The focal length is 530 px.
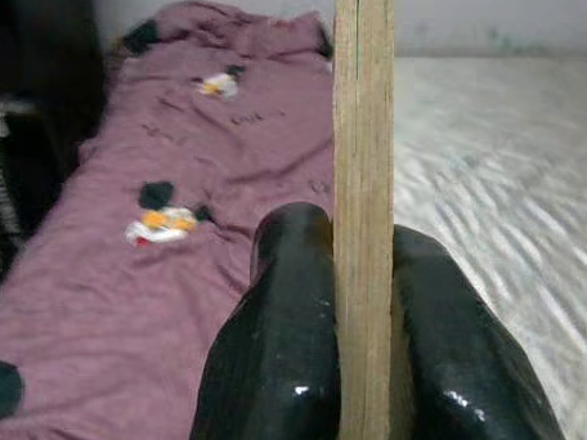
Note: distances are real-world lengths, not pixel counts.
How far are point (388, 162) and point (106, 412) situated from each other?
420mm

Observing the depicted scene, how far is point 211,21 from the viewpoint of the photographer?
1158mm

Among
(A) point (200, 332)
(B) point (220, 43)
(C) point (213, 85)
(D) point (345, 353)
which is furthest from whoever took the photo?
(B) point (220, 43)

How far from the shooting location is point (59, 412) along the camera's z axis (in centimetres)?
42.7

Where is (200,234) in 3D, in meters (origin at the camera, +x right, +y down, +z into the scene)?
(-0.109, 0.017, 0.620)

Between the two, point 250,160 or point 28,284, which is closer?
point 28,284

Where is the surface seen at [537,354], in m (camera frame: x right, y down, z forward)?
(0.230, 0.127, 0.487)

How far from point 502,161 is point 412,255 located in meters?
0.799

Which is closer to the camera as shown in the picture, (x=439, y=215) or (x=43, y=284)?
(x=43, y=284)

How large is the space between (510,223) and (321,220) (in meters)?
0.637

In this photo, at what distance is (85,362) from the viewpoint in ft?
1.557

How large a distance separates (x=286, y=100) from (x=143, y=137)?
0.260 meters

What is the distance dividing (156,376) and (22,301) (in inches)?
7.66

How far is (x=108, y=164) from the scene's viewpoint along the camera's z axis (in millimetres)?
774

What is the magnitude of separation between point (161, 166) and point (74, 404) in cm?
39.0

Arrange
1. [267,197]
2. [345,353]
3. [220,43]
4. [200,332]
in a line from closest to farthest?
[345,353]
[200,332]
[267,197]
[220,43]

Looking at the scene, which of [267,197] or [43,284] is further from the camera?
[267,197]

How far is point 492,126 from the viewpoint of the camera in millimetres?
910

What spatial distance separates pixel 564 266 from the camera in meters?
0.591

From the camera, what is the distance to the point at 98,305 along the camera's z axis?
539 millimetres

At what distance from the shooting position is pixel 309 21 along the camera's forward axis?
114.6cm

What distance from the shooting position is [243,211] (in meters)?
0.639

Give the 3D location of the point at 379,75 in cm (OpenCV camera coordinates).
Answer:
(1.2, -2.0, 7.2)
